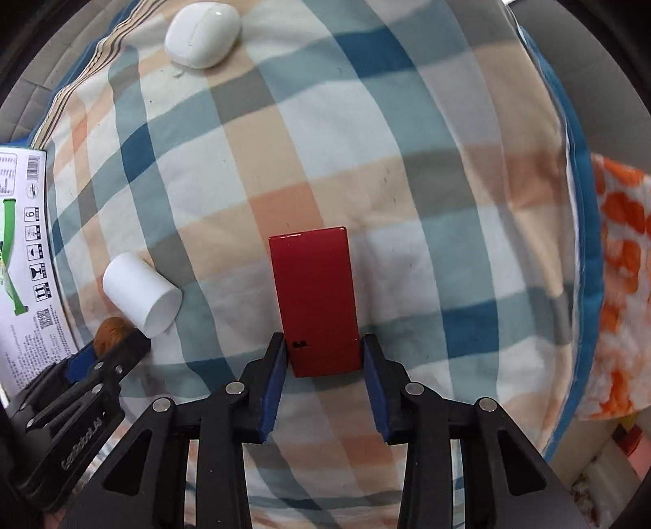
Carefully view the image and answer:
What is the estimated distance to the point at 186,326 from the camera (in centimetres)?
12.6

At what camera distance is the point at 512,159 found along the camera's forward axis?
0.071 m

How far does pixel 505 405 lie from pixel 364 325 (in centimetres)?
11.0

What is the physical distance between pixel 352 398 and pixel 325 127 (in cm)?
13.4

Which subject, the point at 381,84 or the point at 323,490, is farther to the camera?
the point at 323,490

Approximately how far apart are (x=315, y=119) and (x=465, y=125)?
0.222 ft

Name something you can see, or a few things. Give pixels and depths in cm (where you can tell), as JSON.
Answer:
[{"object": "flat red rectangular block", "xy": [313, 293], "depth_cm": 9.8}, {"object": "orange-patterned fabric", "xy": [618, 260]}]

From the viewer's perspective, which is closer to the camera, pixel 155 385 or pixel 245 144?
pixel 245 144

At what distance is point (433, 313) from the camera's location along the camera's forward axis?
10.8cm

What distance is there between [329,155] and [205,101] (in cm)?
7.7

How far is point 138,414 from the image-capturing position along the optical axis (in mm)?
155

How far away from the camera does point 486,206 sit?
3.66 inches

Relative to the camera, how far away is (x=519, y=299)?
0.317ft

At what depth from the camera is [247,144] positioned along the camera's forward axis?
10.2cm

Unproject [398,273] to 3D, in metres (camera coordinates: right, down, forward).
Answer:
(0.034, -0.001, 0.106)

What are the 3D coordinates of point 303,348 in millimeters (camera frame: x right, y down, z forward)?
(-8, 30, 102)

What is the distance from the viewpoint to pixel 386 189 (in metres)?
0.099

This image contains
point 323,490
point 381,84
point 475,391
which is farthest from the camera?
point 323,490
